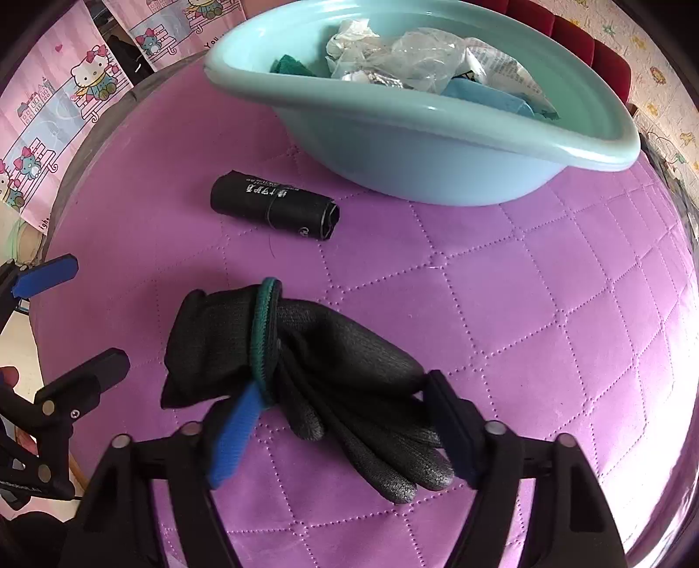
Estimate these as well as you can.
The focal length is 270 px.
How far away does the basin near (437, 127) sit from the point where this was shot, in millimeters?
52
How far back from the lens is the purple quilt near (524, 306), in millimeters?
126
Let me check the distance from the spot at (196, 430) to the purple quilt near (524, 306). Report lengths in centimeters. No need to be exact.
16
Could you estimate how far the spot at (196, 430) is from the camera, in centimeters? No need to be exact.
7
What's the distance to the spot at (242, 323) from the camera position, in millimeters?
98
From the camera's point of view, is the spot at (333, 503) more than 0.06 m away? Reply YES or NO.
YES
